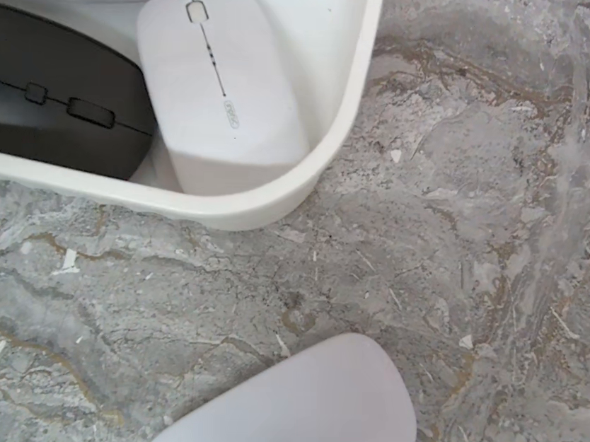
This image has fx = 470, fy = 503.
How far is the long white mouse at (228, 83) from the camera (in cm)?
19.7
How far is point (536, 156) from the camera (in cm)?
23.1
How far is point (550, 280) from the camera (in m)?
0.220
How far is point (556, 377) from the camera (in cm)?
21.2
